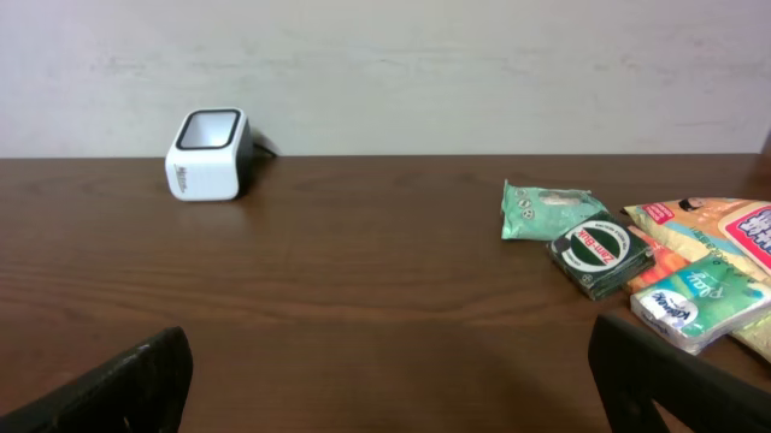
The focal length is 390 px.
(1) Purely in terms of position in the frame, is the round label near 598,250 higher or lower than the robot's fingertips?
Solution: higher
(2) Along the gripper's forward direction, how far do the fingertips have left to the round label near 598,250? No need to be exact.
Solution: 0.23 m
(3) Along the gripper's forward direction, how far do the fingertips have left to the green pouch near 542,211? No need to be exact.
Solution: 0.30 m
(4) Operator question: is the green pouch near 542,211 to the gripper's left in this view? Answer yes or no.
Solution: no
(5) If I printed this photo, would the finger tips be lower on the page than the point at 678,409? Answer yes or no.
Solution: no
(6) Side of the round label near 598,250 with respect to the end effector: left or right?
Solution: right
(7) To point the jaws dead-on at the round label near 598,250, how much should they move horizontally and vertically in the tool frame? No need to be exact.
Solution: 0.19 m right, 0.10 m down
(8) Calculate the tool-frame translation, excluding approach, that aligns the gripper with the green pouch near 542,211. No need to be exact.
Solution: 0.17 m right, 0.10 m down
